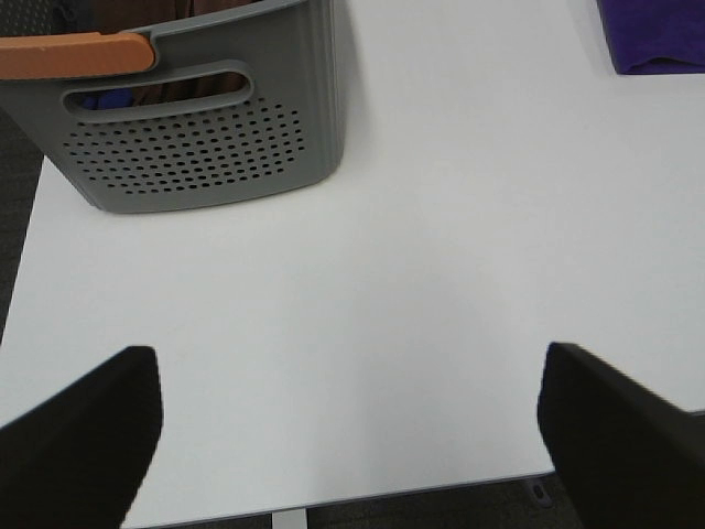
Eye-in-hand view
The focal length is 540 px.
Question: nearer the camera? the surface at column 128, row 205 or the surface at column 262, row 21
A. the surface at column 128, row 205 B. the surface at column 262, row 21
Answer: B. the surface at column 262, row 21

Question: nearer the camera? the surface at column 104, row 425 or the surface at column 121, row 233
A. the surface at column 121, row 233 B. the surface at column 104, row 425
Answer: B. the surface at column 104, row 425

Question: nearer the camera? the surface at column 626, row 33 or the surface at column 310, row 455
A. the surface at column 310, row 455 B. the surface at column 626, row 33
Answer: A. the surface at column 310, row 455

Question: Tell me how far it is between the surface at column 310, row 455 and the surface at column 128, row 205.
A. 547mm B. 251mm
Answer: B. 251mm

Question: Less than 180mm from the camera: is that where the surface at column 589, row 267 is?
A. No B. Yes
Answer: A. No

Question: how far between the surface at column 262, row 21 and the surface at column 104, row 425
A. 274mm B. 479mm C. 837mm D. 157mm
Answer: A. 274mm

